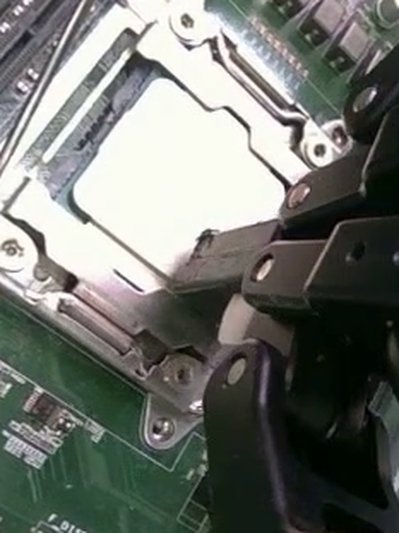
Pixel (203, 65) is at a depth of 0.170 meters.
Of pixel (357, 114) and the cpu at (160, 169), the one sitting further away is the cpu at (160, 169).
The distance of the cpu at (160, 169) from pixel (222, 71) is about 0.034 meters.
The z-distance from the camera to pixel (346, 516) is 0.090 meters.
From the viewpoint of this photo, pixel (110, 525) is 0.153 meters away.
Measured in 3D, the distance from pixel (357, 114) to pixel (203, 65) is 0.061 meters.
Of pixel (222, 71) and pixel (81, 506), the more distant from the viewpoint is pixel (222, 71).
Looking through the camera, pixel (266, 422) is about 0.098 meters away.
